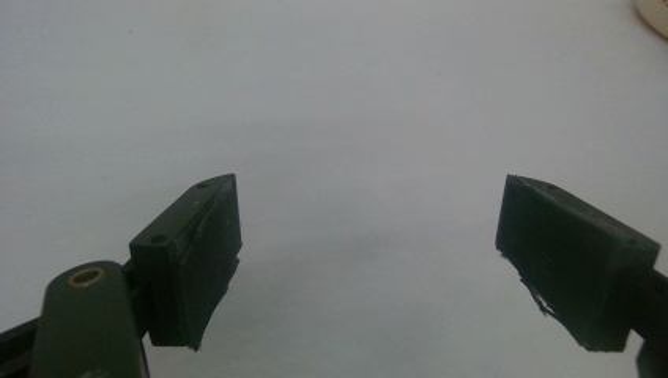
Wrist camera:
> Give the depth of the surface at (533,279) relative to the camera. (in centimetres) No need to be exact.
8 centimetres
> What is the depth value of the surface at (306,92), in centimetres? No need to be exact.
18 centimetres
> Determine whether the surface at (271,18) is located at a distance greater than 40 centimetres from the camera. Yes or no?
no
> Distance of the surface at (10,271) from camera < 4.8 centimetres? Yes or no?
no
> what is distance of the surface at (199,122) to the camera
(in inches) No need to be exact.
6 inches
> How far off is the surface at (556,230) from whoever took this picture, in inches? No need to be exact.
3 inches
